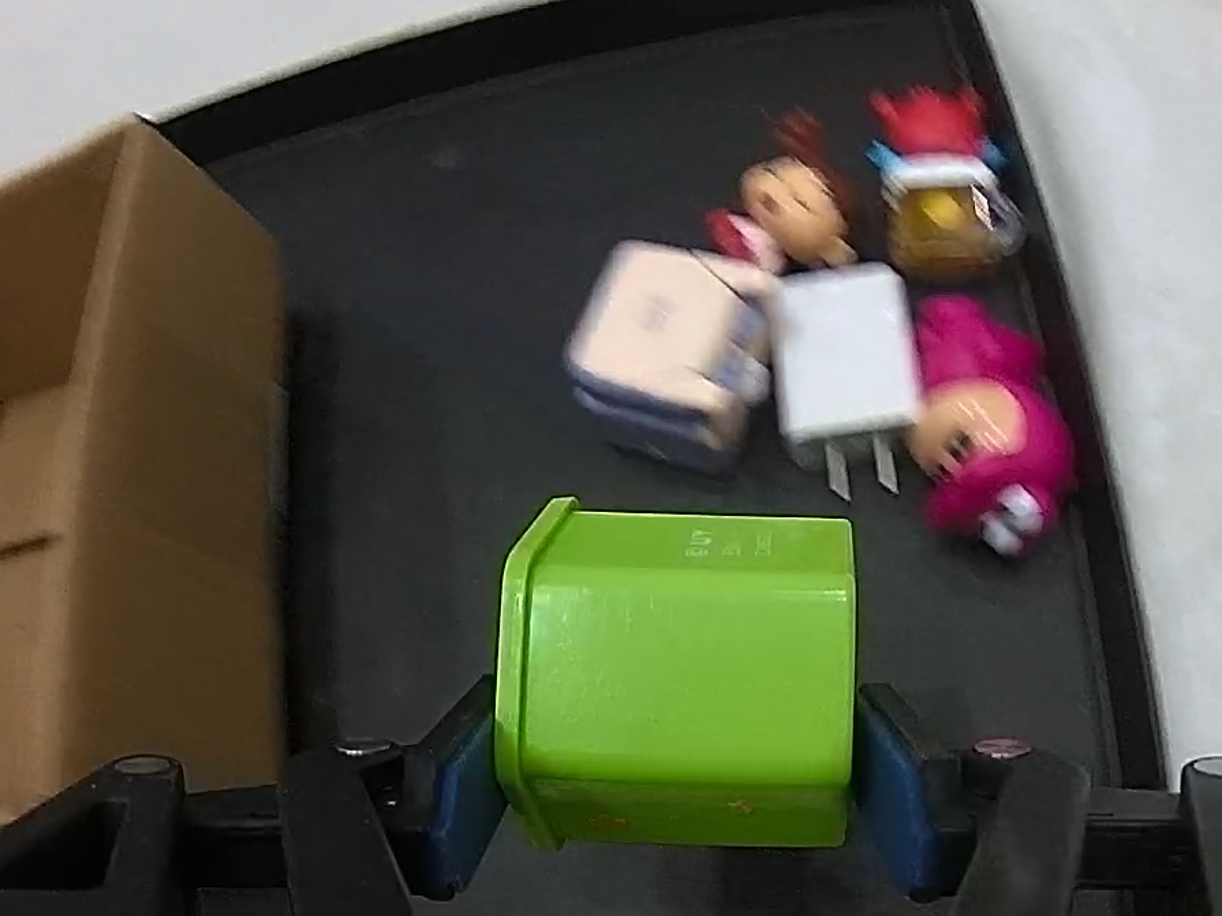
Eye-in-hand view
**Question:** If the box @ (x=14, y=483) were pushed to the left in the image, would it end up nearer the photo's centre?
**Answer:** No

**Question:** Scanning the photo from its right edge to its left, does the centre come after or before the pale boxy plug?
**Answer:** After

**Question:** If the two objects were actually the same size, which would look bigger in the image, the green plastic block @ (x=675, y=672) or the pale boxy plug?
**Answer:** The green plastic block

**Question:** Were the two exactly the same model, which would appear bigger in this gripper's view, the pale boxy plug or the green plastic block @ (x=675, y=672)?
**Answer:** The green plastic block

